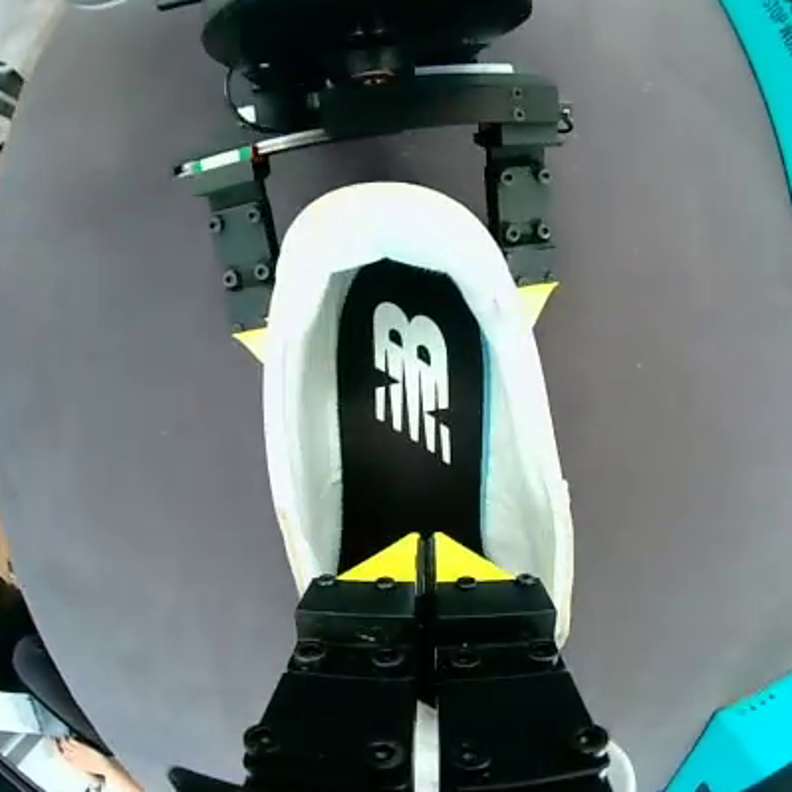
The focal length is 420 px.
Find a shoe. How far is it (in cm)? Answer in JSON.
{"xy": [405, 399], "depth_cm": 15.6}
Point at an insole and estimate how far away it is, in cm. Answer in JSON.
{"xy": [409, 340], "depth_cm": 15.2}
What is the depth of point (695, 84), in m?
0.181
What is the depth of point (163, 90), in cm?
18.2
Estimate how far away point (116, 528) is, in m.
0.203
